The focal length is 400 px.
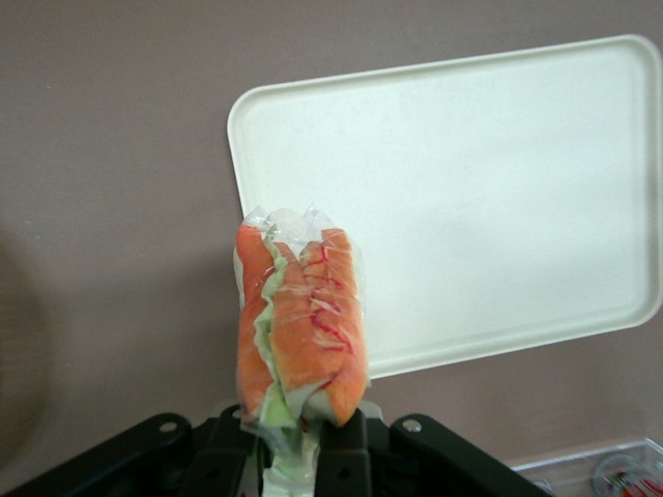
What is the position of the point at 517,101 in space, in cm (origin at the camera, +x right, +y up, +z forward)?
(16.1, 13.4, 35.2)

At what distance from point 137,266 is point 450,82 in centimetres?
31.3

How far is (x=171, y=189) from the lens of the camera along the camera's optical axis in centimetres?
33.8

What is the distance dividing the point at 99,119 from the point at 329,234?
0.909 ft

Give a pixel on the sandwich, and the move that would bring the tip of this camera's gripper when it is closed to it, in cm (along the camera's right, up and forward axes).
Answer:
(299, 326), offset (0.2, 3.1, -4.7)

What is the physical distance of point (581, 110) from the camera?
35.8 cm

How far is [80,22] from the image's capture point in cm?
31.1

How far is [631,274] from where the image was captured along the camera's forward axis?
38.9 centimetres

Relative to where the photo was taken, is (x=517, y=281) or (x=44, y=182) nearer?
(x=44, y=182)

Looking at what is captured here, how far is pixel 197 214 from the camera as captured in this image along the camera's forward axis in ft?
1.126

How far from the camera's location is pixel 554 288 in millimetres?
383

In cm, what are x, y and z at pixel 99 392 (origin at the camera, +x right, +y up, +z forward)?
(-21.1, -12.5, 36.0)

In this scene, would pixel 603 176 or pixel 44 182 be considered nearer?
pixel 44 182

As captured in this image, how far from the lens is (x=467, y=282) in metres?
0.373

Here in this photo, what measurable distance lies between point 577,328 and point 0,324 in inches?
20.75

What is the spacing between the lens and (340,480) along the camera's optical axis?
0.273ft

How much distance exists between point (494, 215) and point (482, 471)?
0.309 meters

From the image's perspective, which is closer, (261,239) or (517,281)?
(261,239)
